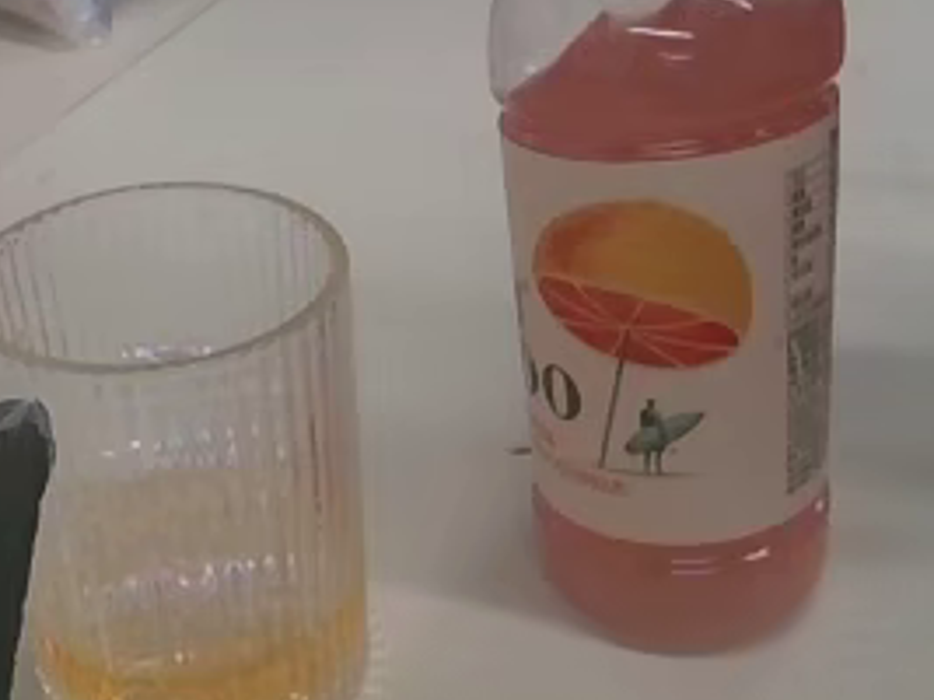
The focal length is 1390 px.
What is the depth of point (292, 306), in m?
0.263
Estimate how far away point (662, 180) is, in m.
0.235
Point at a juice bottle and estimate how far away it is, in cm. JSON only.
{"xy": [666, 64], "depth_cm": 22.9}
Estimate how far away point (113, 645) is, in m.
0.246
